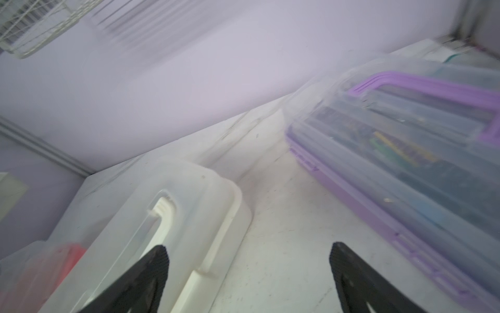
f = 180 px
Is the target, the purple toolbox @ (405, 162), left or right of where the fingers are?
Horizontally, the purple toolbox @ (405, 162) is offset from the gripper to the right.

How far must the jaws travel forward to reach the level of the purple toolbox @ (405, 162)? I need it in cm.
Measured along the approach axis, the fingertips are short of the purple toolbox @ (405, 162) by 7.1 centimetres.

Report the purple toolbox @ (405, 162)'s offset above or below the gripper's aim line in the gripper's own frame. I need it in cm.
In the tool frame, the up-or-down offset from the tool line to the purple toolbox @ (405, 162) is 1.5 centimetres up.

